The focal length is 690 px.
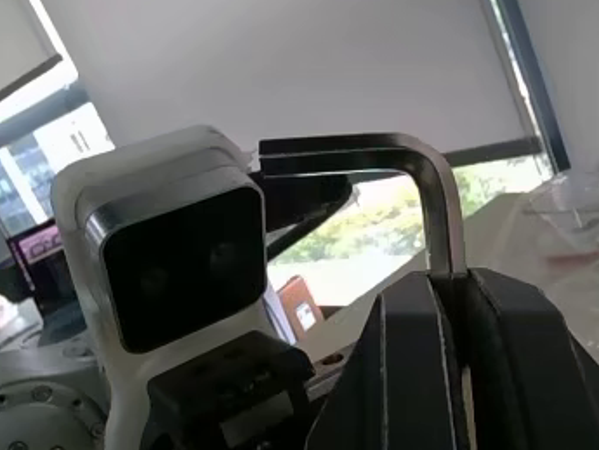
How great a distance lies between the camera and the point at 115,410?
0.621 feet

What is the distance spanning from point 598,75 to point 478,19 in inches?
6.93

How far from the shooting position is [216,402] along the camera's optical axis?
0.543ft

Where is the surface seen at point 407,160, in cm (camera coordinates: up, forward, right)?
(1.0, 10.4, 1.6)

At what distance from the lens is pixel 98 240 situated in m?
0.158

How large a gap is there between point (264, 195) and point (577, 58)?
2.728 feet

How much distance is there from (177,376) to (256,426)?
2.7 centimetres

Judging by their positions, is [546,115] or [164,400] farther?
[546,115]

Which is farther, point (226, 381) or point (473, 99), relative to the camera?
point (473, 99)

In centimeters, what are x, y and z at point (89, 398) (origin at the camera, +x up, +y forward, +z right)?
(-5.7, 23.0, -6.9)

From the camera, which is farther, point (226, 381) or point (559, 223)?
point (559, 223)

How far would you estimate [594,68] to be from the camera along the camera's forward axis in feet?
2.925

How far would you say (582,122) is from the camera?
0.955 m

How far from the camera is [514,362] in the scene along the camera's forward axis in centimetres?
6.8

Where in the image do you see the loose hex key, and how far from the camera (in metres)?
(443, 212), 0.102 metres

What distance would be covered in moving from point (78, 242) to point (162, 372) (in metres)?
0.042

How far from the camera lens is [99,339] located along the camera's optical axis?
18.6cm

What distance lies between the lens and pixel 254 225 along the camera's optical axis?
0.176 m
